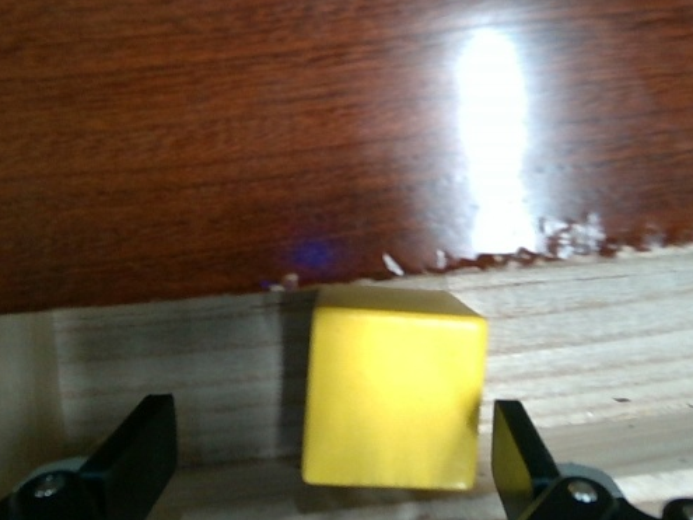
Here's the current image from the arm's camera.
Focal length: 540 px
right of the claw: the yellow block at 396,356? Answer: Yes
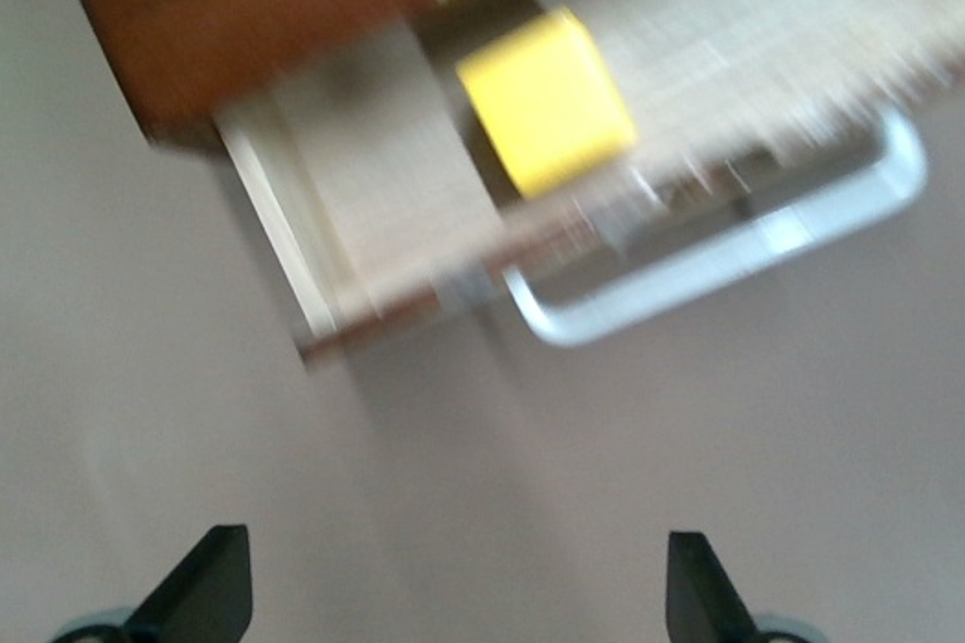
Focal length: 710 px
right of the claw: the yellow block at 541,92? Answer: Yes
